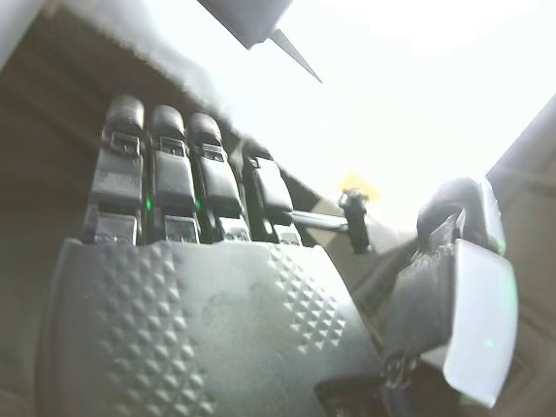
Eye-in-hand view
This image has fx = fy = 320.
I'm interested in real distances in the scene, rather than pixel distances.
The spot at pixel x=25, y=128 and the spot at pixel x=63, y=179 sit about 10.3 cm from each other.
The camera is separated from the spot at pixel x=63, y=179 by 61.9 cm.
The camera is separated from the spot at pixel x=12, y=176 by 54.9 cm.
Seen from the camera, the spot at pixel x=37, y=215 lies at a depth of 56.2 cm.
